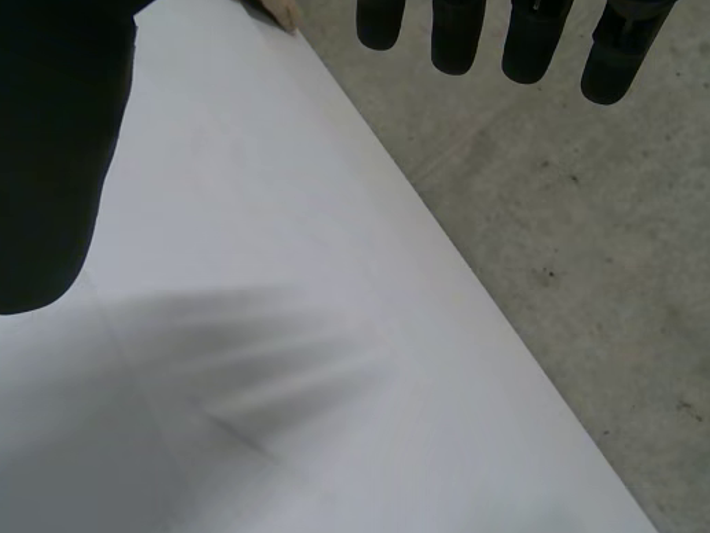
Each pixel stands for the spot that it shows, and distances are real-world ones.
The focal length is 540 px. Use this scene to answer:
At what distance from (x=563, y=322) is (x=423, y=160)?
0.917 ft

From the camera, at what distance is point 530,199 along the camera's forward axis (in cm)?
67.1

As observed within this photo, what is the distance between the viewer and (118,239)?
0.259 m

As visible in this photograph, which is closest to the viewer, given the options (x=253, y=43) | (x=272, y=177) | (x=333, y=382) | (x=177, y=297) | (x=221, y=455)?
(x=221, y=455)

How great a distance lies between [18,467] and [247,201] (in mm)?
234

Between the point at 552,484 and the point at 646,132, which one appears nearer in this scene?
the point at 552,484

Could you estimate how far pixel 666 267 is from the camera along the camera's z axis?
23.55 inches

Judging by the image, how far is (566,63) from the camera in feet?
2.122

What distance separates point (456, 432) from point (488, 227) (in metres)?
0.366

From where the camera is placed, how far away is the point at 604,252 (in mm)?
630

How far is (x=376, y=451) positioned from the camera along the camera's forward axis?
30.5 centimetres

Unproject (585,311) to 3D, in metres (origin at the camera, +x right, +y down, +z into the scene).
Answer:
(0.274, 0.053, 0.641)

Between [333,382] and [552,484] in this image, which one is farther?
[552,484]

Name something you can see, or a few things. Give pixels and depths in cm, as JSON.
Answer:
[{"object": "grey concrete floor", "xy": [609, 283], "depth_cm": 62.8}]

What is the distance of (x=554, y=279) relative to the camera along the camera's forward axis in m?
0.659

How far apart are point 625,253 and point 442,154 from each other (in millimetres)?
259

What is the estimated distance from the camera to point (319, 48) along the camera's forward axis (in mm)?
821

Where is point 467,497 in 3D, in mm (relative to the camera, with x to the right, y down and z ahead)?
(72, 147, 344)
